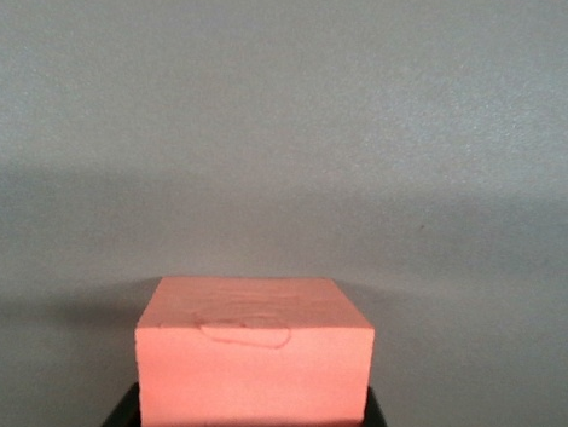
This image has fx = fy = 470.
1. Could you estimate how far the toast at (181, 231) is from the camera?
Not visible
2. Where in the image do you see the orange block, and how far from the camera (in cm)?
(254, 368), 12.1 cm
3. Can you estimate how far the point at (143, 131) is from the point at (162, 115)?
0.9 cm
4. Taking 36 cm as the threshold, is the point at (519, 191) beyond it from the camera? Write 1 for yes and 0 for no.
0
